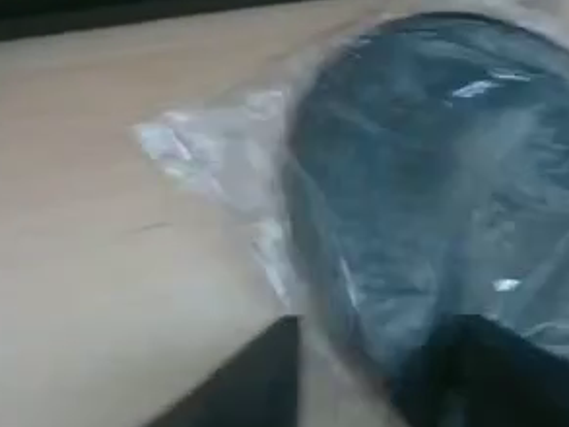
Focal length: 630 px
point (443, 206) depth estimate ... 4.2 inches.
point (445, 136) z distance from camera ... 4.3 inches.
point (465, 43) z distance from camera ... 4.5 inches.
true distance point (208, 299) to point (443, 206) ... 1.7 inches.
3D distance between point (66, 270) and point (204, 22) ... 2.0 inches.
point (204, 22) distance from viewpoint ... 4.7 inches.
